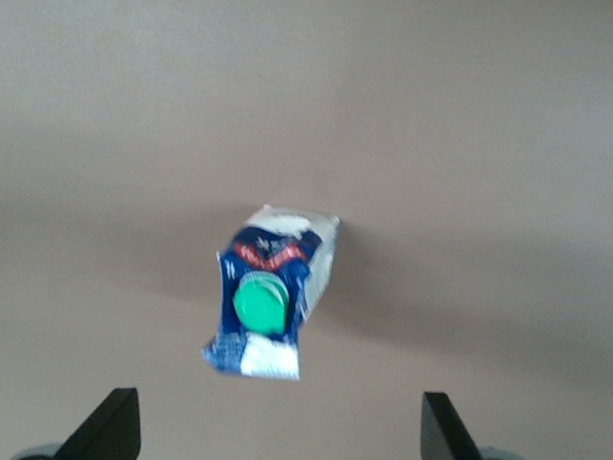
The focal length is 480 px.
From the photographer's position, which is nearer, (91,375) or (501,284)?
(501,284)

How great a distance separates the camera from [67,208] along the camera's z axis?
0.507 m

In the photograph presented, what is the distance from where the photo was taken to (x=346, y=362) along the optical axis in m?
0.498

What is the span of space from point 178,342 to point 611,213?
0.449 metres

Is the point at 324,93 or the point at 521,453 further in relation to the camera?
the point at 521,453

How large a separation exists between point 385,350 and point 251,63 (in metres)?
0.311

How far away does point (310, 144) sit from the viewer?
0.457 metres

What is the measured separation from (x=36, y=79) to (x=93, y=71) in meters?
0.063

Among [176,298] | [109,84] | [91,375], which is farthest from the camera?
[91,375]

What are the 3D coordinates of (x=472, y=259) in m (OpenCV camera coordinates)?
(0.159, 0.029, 0.458)

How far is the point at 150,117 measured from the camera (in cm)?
47.4

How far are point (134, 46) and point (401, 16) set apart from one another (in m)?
0.252

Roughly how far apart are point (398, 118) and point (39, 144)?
14.36 inches

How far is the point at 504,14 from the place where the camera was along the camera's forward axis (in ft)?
1.345

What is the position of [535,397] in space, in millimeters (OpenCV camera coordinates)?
(231, 169, 477)

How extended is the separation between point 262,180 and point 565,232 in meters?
0.290

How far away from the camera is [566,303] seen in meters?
0.454

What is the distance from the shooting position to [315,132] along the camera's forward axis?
1.489 ft

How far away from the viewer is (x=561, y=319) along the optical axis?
458mm

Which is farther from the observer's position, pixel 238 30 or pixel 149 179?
pixel 149 179

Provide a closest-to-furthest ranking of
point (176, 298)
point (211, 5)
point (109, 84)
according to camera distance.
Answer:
point (211, 5) < point (109, 84) < point (176, 298)

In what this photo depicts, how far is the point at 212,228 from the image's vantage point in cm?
48.8

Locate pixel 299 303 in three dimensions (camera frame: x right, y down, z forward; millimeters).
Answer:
(-4, 45, 294)
